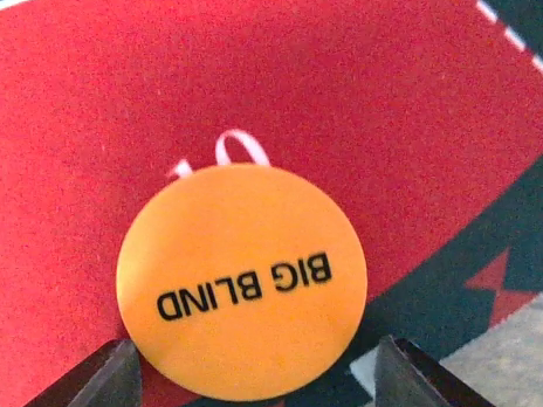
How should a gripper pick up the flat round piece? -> Grip it gently by its opposite edges and lift it straight up.
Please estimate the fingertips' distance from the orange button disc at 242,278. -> 2.2 cm.
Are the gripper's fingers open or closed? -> They are open
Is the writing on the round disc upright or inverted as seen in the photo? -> Inverted
